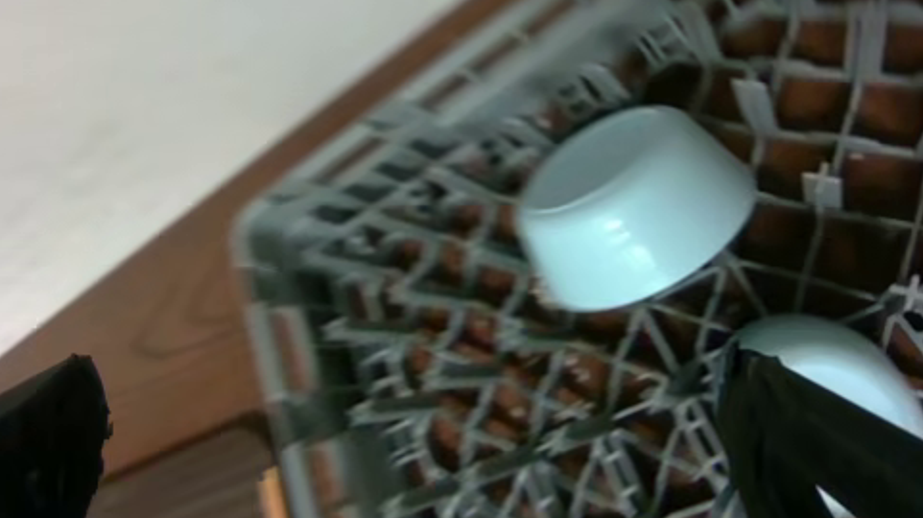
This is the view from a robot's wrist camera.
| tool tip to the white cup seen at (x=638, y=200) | 207mm |
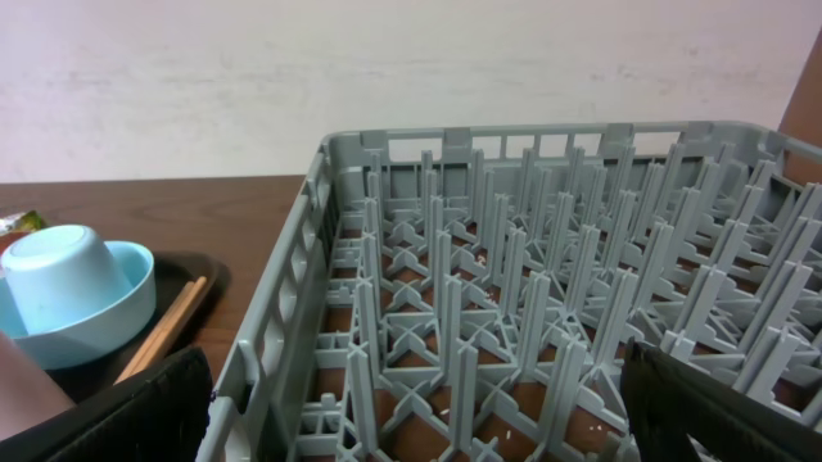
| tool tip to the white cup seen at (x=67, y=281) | 301mm |
